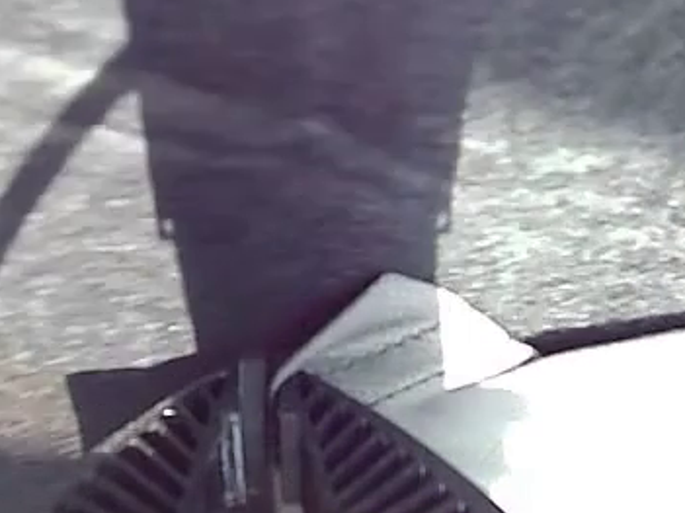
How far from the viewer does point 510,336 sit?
0.443ft

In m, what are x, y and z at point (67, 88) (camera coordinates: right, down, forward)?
(-0.031, -0.019, 0.101)

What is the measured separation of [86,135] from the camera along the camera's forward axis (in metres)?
0.105

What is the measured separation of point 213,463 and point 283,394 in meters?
0.017

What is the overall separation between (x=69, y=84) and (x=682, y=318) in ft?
0.312

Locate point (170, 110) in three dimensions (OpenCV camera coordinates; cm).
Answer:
(-2.0, -1.7, 10.4)

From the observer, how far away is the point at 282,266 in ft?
0.398

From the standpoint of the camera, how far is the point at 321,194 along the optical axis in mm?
114

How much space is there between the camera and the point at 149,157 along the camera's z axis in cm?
10.7

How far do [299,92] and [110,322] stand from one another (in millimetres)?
44

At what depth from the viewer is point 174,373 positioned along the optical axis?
132mm

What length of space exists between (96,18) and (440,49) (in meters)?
0.039

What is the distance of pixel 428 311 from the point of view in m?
0.130

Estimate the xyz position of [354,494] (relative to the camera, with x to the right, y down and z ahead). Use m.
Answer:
(0.001, 0.028, 0.104)

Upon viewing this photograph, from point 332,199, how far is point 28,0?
0.141ft

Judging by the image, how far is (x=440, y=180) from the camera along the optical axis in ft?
0.378

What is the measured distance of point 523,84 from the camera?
107 mm

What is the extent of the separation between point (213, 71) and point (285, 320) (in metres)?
0.041
